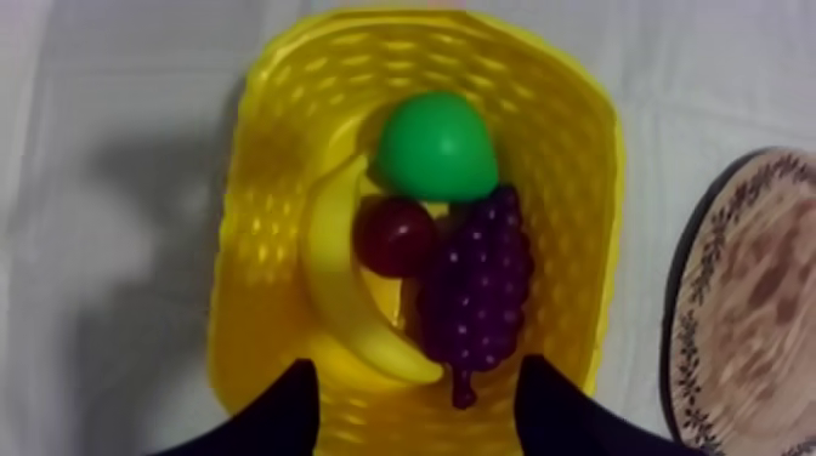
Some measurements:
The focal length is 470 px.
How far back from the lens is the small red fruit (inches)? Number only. 11.5
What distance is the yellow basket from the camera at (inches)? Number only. 10.0
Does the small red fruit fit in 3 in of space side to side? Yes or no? yes
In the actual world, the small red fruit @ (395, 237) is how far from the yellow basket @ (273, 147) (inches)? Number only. 3.7
